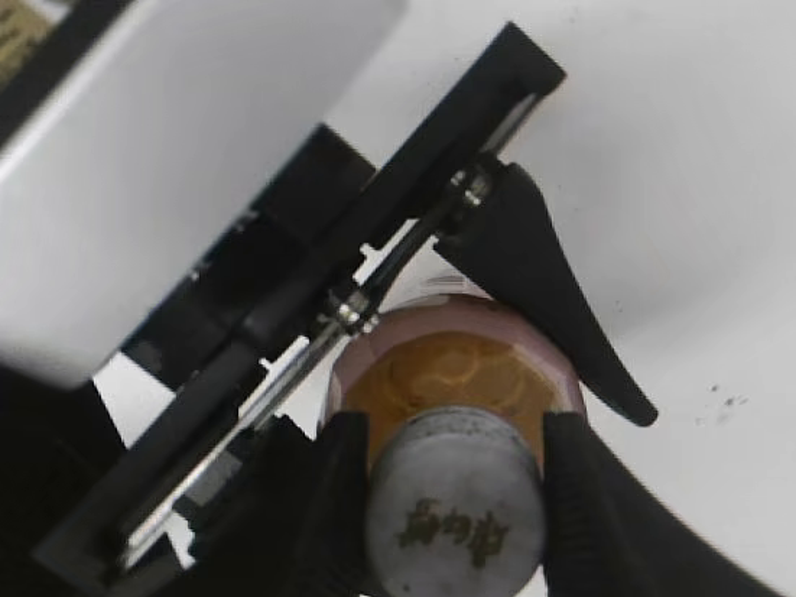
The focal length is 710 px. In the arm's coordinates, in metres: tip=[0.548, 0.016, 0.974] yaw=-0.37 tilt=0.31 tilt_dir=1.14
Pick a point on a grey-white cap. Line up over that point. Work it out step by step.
Grey-white cap: pixel (452, 512)
Spot straight below the gripper: (458, 468)
Offset right in the picture ~ -0.002 m
Offset up in the picture ~ -0.002 m
Picture right, in the arm's axes = (cos(yaw), sin(yaw)) = (cos(-0.37), sin(-0.37)) = (0.932, -0.362)
Picture up, in the arm's axes = (-sin(yaw), cos(yaw)) = (0.362, 0.932)
Move = offset right * picture right + offset up * picture up = -0.002 * (0.932, -0.362) + (-0.002) * (0.362, 0.932) = (-0.003, -0.001) m
New position = tip + move = (0.548, 0.016) + (-0.003, -0.001) = (0.545, 0.015) m
Length of the move = sqrt((-0.003)**2 + (-0.001)**2) = 0.003 m
Lined up already (within 0.02 m)? 0.003 < 0.02, so yes
